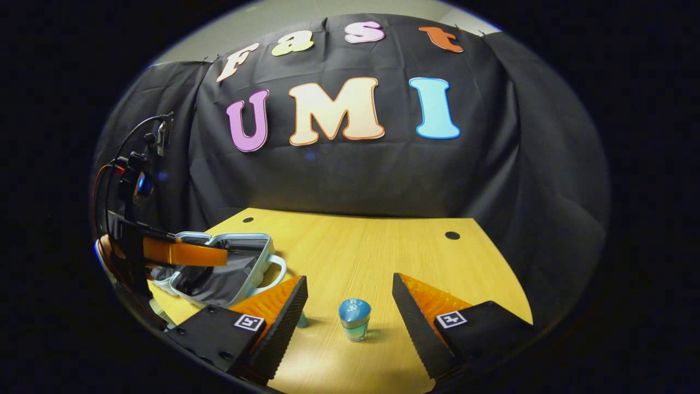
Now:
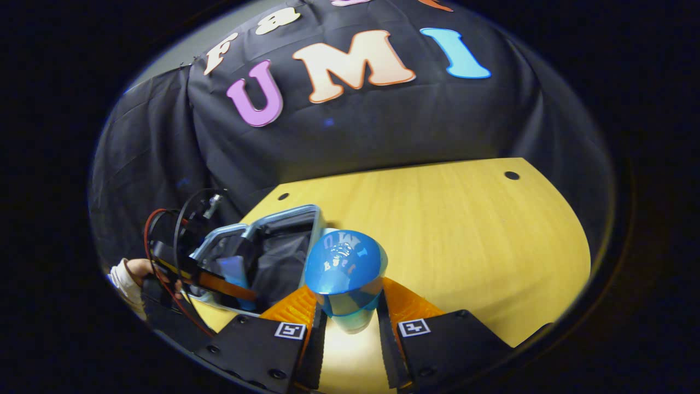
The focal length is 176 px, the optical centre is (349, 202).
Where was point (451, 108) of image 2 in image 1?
[410, 167]
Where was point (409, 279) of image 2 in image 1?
[322, 308]
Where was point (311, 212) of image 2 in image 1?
[264, 239]
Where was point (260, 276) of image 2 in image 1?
[211, 279]
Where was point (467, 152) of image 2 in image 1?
[418, 209]
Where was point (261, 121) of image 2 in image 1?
[245, 147]
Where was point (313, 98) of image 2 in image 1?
[292, 140]
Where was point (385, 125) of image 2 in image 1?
[346, 176]
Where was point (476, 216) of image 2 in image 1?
[400, 268]
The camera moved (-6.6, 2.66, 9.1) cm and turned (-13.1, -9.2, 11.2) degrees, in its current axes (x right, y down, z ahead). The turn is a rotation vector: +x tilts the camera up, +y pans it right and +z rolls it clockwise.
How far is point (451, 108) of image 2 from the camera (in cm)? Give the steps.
In image 1: (410, 167)
Lens distortion: too large to triangulate
Depth ≈ 43.8 cm
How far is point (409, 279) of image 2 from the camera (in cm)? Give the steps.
In image 1: (322, 308)
Lens distortion: too large to triangulate
Depth ≈ 27.0 cm
